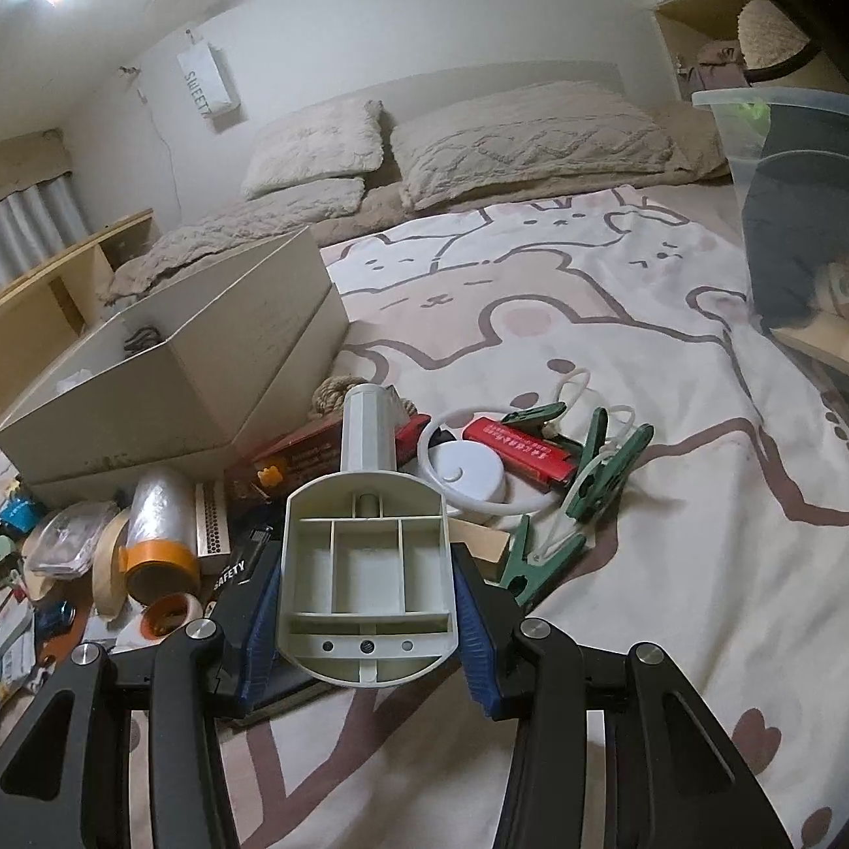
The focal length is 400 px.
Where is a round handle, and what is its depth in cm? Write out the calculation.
Location: (368, 562)
Opposite edges: (283, 536), (448, 536)
Apparent size = 448 − 283 = 165 px
Real size ≈ 4.6 cm
Depth = focal length × real size ÷ apparent size = 400 × 4.6 ÷ 165 = 11.2 cm
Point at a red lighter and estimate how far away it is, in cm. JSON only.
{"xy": [521, 451], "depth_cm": 19.0}
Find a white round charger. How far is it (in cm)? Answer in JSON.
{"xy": [462, 471], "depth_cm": 19.5}
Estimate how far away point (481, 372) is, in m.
0.28
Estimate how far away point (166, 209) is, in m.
1.19
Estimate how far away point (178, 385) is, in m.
0.20
